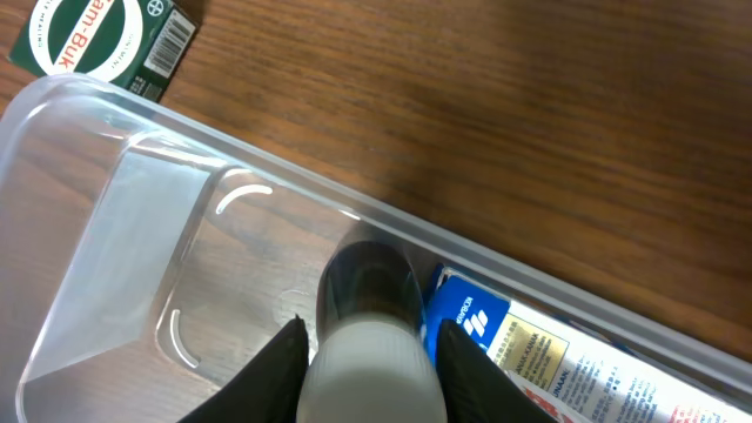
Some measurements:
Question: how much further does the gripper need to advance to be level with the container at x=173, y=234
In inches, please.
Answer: 4.1

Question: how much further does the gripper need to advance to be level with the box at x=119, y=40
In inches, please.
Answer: 4.7

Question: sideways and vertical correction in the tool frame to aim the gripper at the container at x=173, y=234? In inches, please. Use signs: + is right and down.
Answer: [-4.1, 0.9]

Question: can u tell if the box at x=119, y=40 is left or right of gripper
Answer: left

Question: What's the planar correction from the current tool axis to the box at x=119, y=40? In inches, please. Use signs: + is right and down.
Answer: [-4.7, -2.8]

